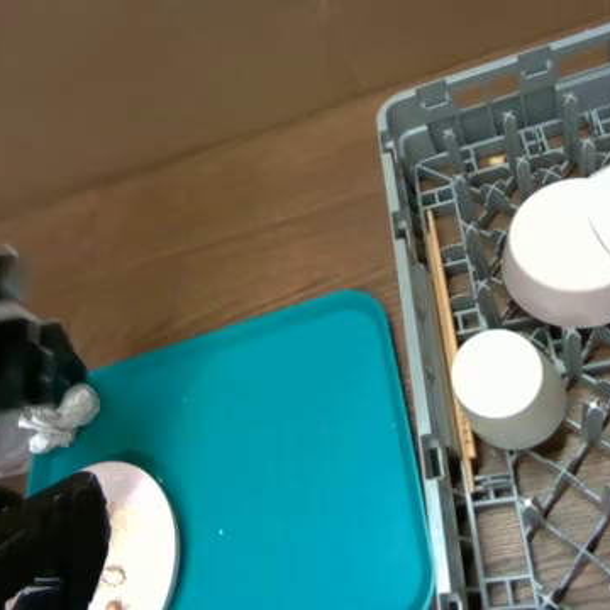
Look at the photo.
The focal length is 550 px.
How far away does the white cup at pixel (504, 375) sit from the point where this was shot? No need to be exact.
34 centimetres
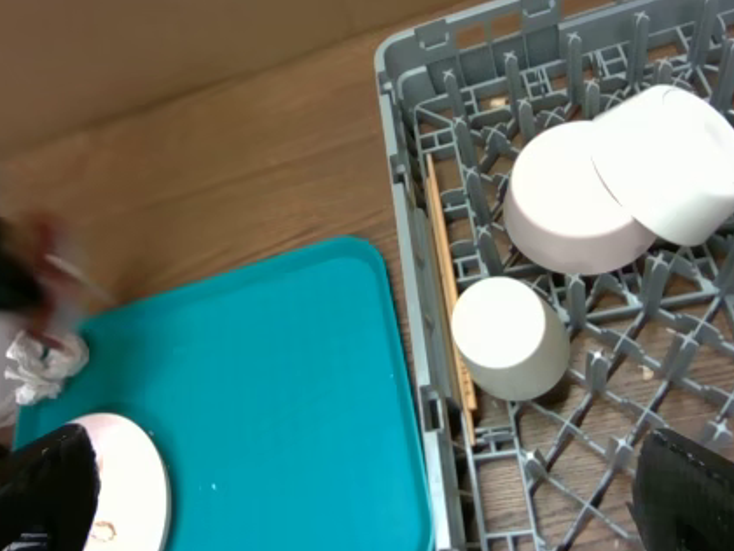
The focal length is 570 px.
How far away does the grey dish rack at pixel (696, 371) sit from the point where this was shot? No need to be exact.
40 centimetres
